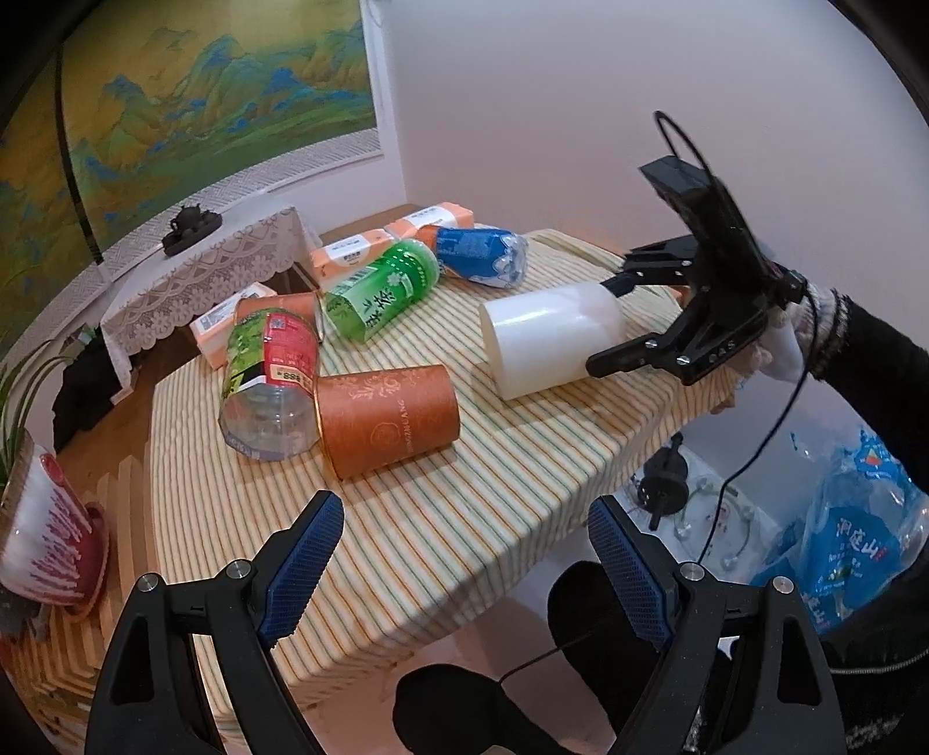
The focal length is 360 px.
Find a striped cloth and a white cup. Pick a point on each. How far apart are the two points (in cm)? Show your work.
Striped cloth: pixel (443, 531), depth: about 20.4 cm
White cup: pixel (540, 337), depth: about 23.1 cm
Offset across the image: about 13.6 cm
Depth offset = 23.1 - 20.4 = 2.7 cm
Total distance = sqrt(offset across the image^2 + depth offset^2) = sqrt(13.6^2 + 2.7^2) = 13.9 cm
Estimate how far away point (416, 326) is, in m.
0.355
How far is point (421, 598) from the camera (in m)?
0.175
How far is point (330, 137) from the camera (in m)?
1.283
